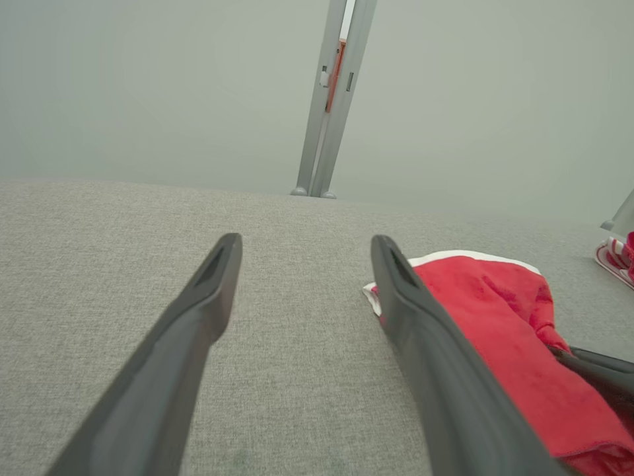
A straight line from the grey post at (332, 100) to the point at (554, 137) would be 22.9 in long.
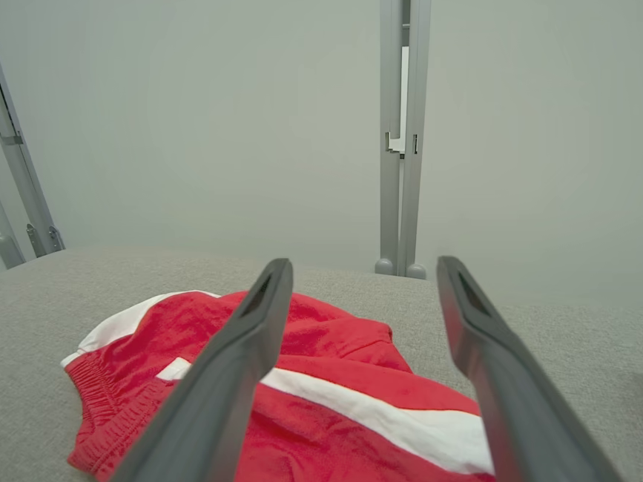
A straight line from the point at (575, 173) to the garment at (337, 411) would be 23.4 in long.
